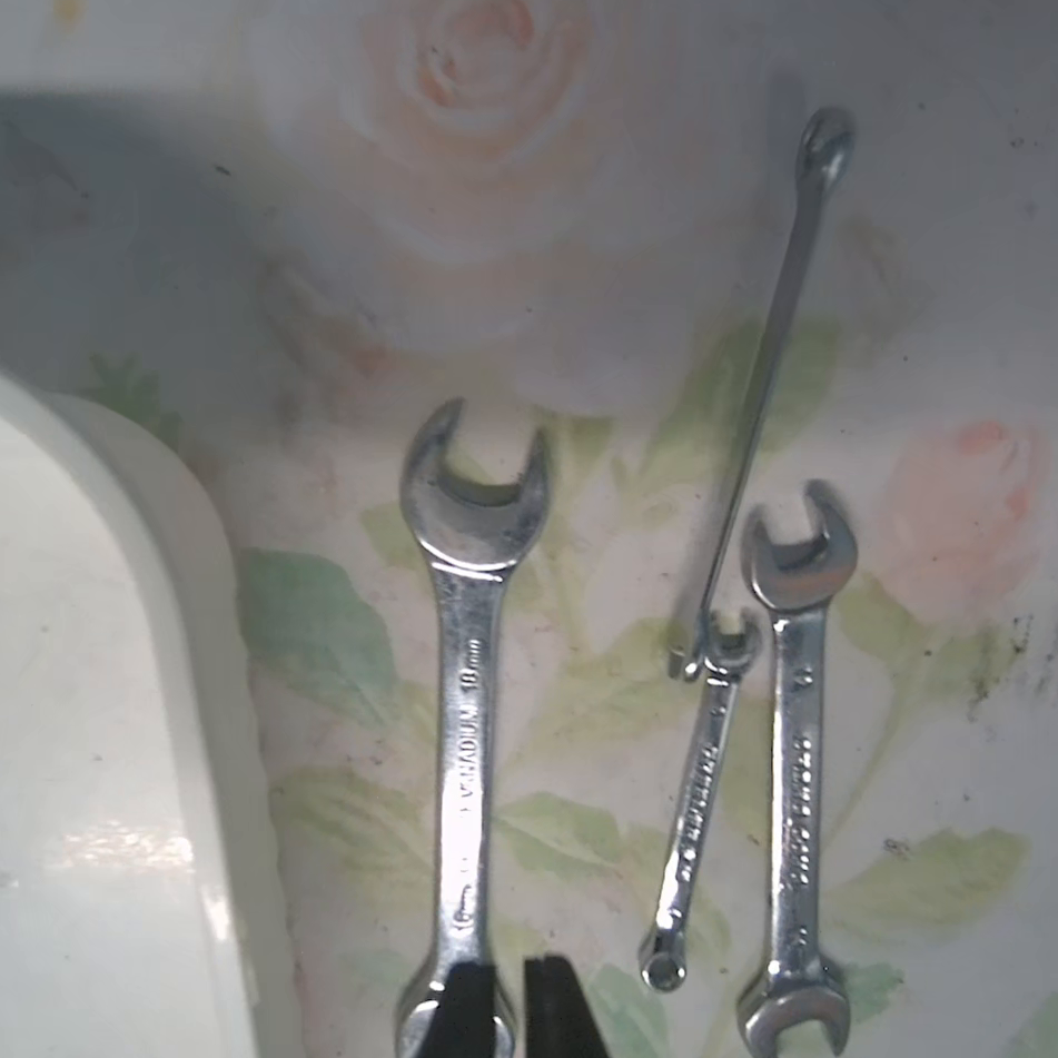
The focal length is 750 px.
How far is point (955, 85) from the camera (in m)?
0.170
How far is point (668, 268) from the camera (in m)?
0.175
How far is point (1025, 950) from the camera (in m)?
0.214
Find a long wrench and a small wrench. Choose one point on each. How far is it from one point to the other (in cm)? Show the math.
Long wrench: pixel (826, 145), depth ~ 17.1 cm
Small wrench: pixel (729, 655), depth ~ 19.3 cm
Gap in the image plane ~ 11.2 cm
Depth gap = 19.3 - 17.1 = 2.2 cm
Distance = sqrt(gap in the image plane**2 + depth gap**2) = sqrt(11.2**2 + 2.2**2) = 11.4 cm
